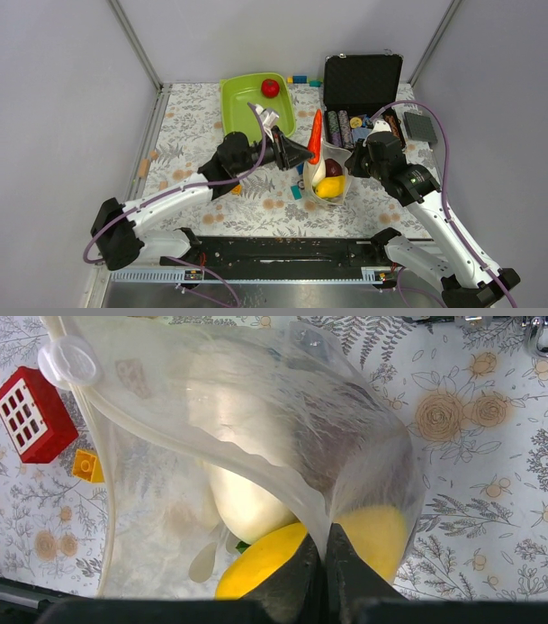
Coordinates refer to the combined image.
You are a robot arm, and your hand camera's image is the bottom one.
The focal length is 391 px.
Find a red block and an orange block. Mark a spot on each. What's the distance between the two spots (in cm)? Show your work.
Red block: pixel (27, 412), depth ≈ 44.9 cm
Orange block: pixel (86, 466), depth ≈ 44.1 cm
Gap across the image ≈ 9.8 cm
Depth gap = 44.9 − 44.1 = 0.8 cm
Distance = √(gap across the image² + depth gap²) = √(9.8² + 0.8²) = 9.8 cm
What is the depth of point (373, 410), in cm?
32.6
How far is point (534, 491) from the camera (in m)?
0.316
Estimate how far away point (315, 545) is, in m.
0.121
